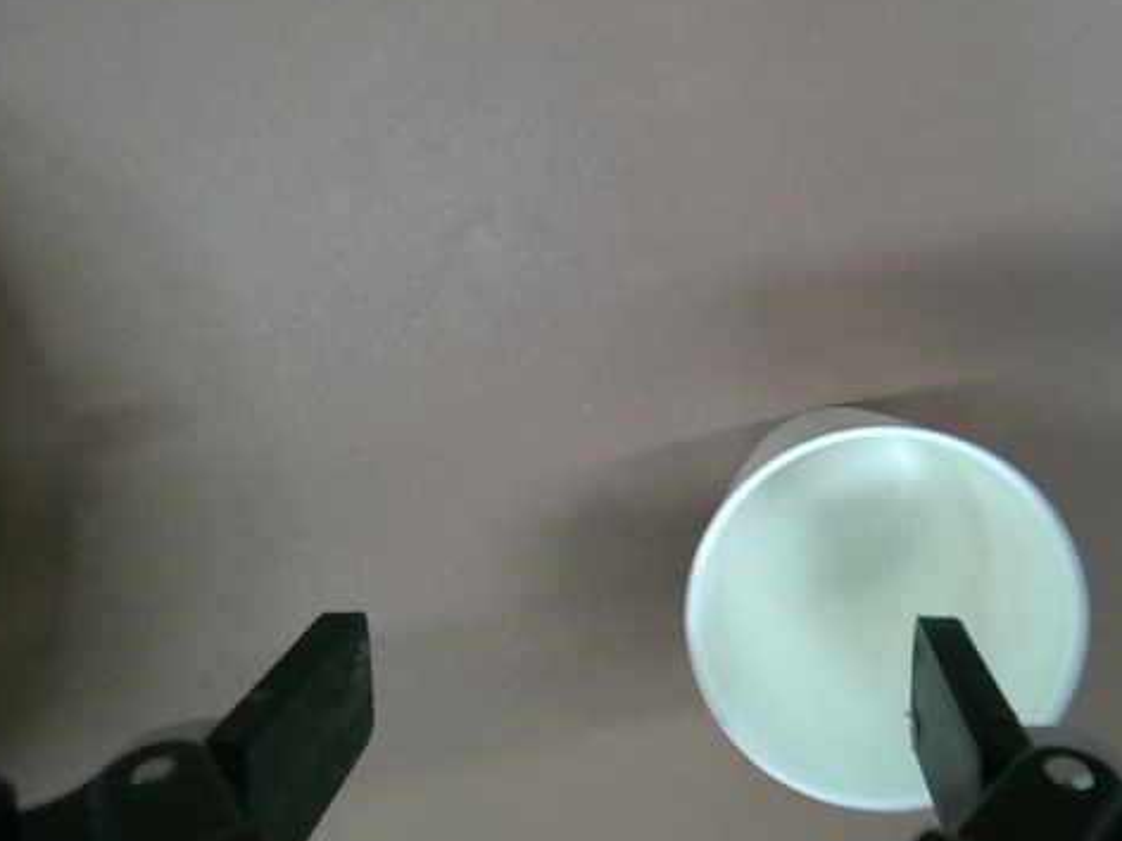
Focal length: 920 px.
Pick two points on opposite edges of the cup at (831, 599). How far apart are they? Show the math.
Actual size ≈ 8.0 cm
Edge pixels: (695, 554), (1076, 681)
Apparent size = sqrt((1076 - 695)^2 + (681 - 554)^2) = 402 px
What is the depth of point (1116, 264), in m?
0.251
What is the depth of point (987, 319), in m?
0.253
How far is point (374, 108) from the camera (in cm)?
25.5
